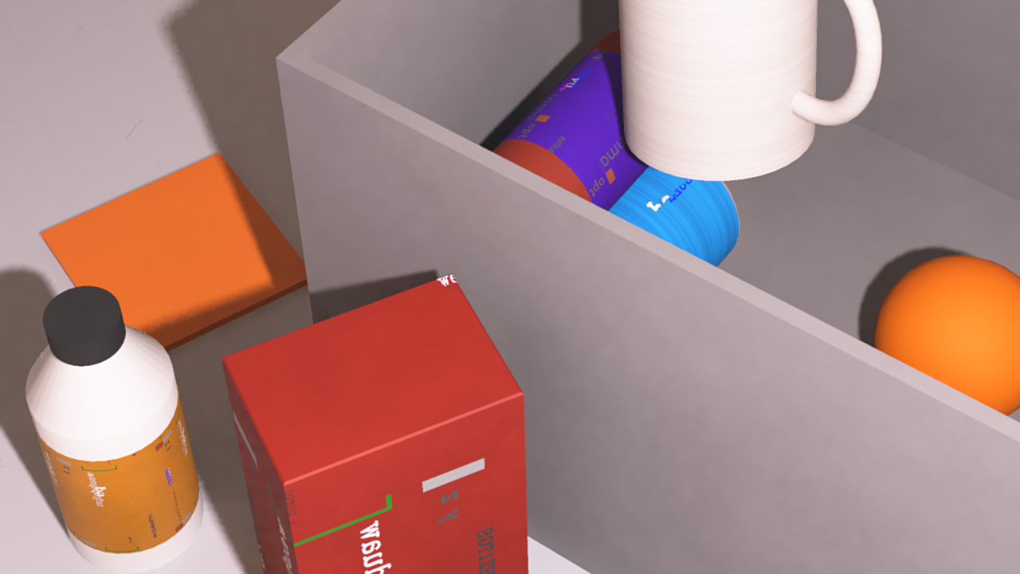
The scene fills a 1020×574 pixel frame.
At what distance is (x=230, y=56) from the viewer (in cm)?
111.9

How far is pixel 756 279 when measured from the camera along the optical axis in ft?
3.306

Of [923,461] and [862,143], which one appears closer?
[923,461]

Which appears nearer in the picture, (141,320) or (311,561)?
(311,561)

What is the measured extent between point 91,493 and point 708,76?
29.9cm

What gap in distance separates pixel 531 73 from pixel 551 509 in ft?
0.663

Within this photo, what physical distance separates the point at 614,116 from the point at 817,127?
0.652ft

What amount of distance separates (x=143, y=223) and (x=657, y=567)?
1.065 feet

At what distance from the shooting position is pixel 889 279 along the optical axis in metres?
1.006

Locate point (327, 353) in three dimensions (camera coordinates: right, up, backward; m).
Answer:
(-0.065, -0.024, -0.765)

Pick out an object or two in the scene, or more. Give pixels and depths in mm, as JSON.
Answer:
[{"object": "tile", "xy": [181, 253], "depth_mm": 1024}]

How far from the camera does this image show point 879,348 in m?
0.926

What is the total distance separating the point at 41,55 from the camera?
1.122 m

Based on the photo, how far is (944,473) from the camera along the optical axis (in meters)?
0.710

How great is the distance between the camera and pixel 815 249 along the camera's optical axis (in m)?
1.019

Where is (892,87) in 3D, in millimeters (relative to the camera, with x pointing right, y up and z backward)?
(186, 97, -1040)

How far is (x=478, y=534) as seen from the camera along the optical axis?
2.635 ft

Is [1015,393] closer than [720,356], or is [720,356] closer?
[720,356]
